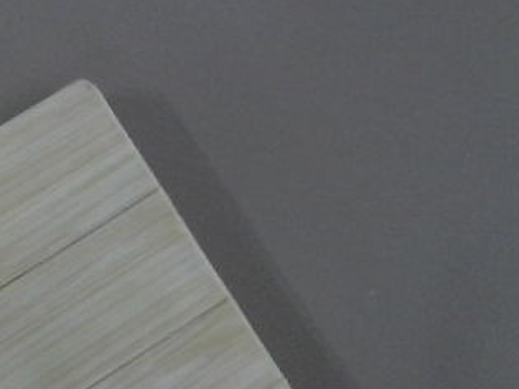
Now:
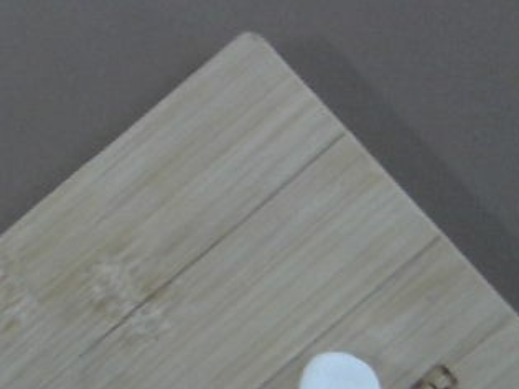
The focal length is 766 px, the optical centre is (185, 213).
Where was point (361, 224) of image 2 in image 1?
[158, 278]
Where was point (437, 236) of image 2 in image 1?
[225, 298]
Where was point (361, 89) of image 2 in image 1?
[187, 149]
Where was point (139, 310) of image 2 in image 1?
out of view
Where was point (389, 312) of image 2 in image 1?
[171, 363]
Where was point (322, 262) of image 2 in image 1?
[116, 309]
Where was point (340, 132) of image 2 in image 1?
[153, 188]
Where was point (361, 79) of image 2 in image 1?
[189, 140]
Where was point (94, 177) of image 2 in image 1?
out of view
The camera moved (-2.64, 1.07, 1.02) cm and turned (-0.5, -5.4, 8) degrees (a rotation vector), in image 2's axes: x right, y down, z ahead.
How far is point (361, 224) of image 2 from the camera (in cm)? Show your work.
Same point in image 1: (158, 278)
Lens distortion: small
With the camera's turn undone = (158, 278) rotated by (0.5, 5.4, -8) degrees = (239, 269)
Shift in x = 239 - 361 = -122 px
Pixels from centre = 239 - 185 = 54 px
Depth = (focal length × move right - pixels from centre × move ahead) / shift = (766 × (-2.64) - 54 × 1.02) / (-122) = (-2022.24 - 55.08) / (-122) = -2077.32 / (-122) = 17.0 cm
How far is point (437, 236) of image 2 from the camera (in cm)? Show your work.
Same point in image 1: (225, 298)
Lens distortion: small
With the camera's turn undone = (225, 298) rotated by (0.5, 5.4, -8) degrees = (309, 281)
Shift in x = 309 - 437 = -128 px
Pixels from centre = 309 - 185 = 124 px
Depth = (focal length × move right - pixels from centre × move ahead) / shift = (766 × (-2.64) - 124 × 1.02) / (-128) = (-2022.24 - 126.48) / (-128) = -2148.72 / (-128) = 16.8 cm
